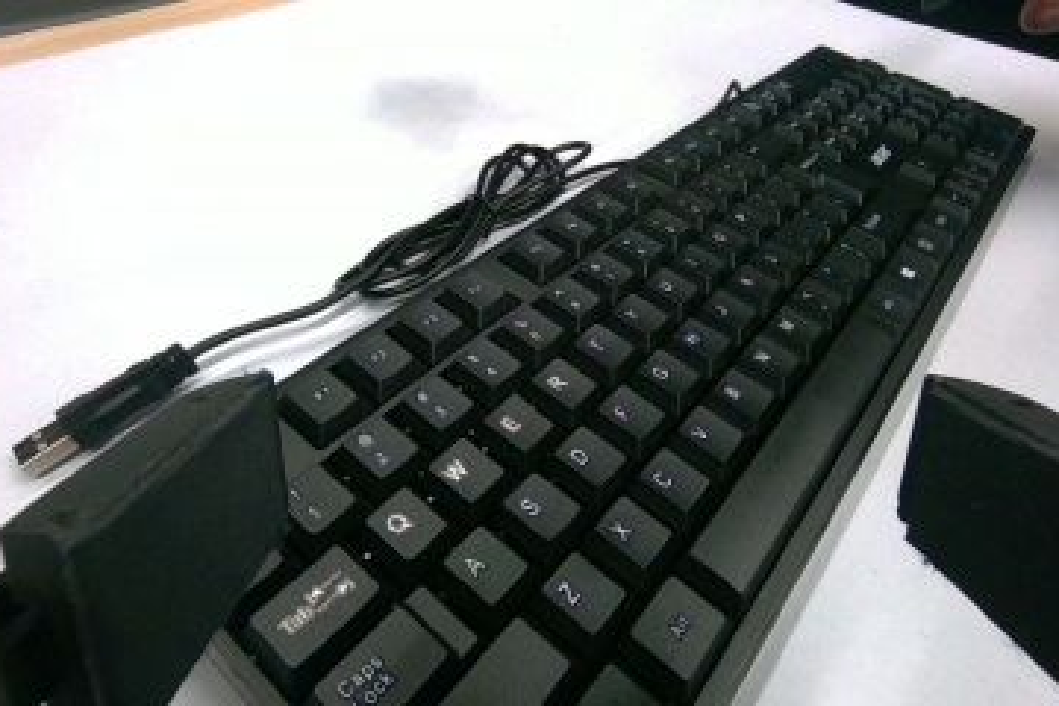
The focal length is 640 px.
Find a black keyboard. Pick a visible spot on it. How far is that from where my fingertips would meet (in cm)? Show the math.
Where the fingertips would meet: at (589, 395), depth ≈ 11.4 cm
Black keyboard: at (575, 439), depth ≈ 16.1 cm
Ahead = object depth − fingertip depth = 16.1 − 11.4 = 4.7 cm
Right of the fingertips ≈ 0.0 cm
Down from the fingertips ≈ 1.4 cm
Total distance = √(ahead² + right² + down²) = √(4.7² + 0.0² + 1.4²) = 4.9 cm
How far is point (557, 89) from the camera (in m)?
0.347
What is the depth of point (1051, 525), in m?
0.061
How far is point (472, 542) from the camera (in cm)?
13.9
